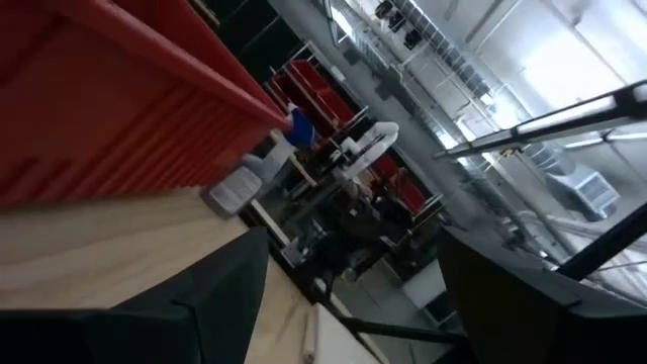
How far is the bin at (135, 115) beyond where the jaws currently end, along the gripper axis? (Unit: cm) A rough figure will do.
About 21cm.
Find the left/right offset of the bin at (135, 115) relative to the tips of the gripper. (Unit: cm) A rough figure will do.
19cm left.
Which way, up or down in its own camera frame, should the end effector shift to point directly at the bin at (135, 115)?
Up.
